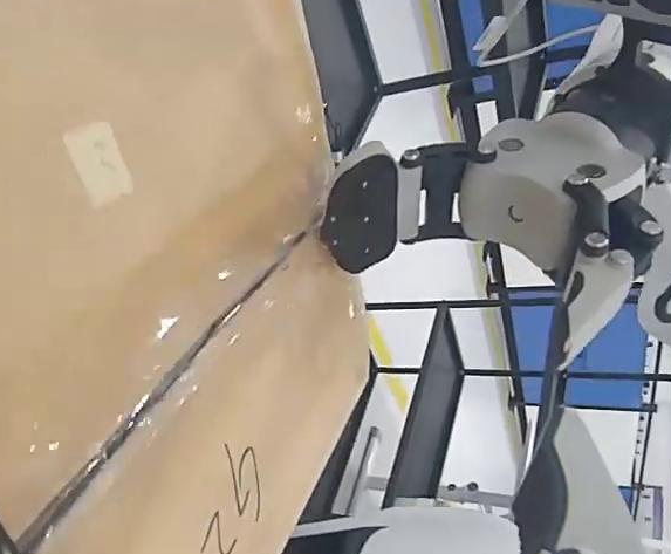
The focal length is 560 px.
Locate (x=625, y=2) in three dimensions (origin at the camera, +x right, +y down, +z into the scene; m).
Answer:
(0.100, -0.094, 0.221)

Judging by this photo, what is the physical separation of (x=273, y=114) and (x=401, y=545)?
0.447m

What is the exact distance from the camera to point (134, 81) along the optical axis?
0.171m

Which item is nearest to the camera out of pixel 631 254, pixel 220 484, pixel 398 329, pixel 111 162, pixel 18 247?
pixel 18 247

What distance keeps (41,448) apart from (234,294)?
9.8cm

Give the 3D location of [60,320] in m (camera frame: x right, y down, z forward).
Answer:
(-0.071, 0.010, 0.140)

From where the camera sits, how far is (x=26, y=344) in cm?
13.1

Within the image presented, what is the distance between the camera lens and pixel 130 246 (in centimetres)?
16.6

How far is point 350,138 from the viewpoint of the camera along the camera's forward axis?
1220 mm

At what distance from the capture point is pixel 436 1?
312.9 centimetres

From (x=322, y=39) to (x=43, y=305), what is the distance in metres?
1.092

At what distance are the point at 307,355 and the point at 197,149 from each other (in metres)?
0.112

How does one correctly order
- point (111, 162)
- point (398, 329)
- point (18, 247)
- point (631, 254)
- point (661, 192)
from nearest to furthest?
1. point (18, 247)
2. point (111, 162)
3. point (631, 254)
4. point (661, 192)
5. point (398, 329)

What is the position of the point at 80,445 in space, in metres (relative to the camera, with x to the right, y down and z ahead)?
(-0.070, 0.045, 0.143)

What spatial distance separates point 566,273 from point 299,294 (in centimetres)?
11.3

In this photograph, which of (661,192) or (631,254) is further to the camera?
(661,192)

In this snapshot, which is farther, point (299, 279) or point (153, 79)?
point (299, 279)

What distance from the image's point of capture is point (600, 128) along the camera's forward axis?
0.897ft

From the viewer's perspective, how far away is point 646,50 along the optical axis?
28.0 centimetres

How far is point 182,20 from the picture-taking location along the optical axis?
19.2 cm

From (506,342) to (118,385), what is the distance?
3.275 meters

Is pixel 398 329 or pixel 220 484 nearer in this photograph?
pixel 220 484

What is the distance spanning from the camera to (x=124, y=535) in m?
0.155
